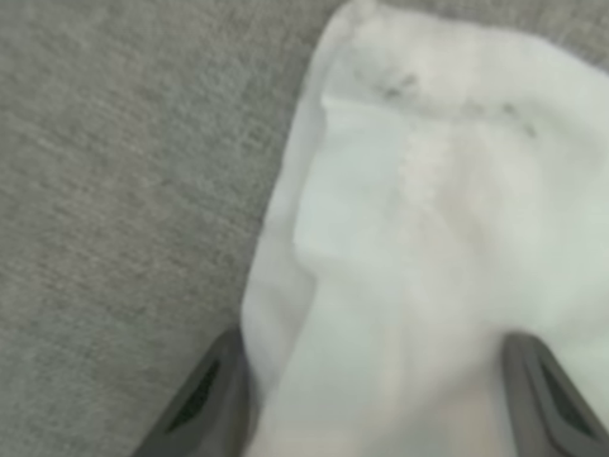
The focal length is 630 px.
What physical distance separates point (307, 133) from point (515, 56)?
30 mm

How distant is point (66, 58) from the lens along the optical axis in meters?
0.091

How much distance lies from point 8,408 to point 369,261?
6.4 centimetres

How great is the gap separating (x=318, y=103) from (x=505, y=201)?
0.030 metres

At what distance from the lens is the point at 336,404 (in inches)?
3.74

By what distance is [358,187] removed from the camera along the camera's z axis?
89mm

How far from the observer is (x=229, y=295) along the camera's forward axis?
3.77 inches

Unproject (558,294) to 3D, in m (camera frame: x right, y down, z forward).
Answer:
(0.039, 0.010, 0.091)

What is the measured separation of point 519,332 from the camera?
0.093 m

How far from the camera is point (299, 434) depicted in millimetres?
96

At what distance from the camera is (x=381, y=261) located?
91 millimetres

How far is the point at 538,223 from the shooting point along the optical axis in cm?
8.8

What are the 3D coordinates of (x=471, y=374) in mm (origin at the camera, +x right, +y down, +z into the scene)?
(26, 23, 94)

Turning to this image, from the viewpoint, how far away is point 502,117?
0.086 metres

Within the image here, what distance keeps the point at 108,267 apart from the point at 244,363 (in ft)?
0.083

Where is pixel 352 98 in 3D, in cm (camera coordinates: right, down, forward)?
(0.7, -1.8, 8.7)

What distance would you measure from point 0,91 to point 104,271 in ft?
0.095

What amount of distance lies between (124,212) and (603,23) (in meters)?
0.073
